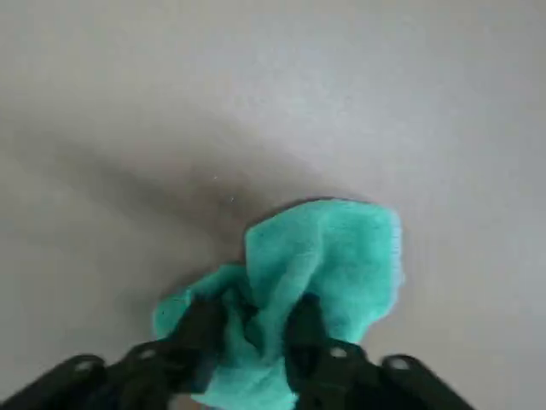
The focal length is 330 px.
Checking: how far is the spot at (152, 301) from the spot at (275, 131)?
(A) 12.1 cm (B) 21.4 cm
A
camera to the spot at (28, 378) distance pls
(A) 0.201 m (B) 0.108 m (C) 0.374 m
A
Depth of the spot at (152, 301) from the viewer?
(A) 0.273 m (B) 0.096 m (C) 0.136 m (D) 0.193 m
D
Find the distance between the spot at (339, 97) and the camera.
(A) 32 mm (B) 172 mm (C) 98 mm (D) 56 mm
B
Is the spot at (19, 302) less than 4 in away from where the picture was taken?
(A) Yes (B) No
B
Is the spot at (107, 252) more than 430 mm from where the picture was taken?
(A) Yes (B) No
B
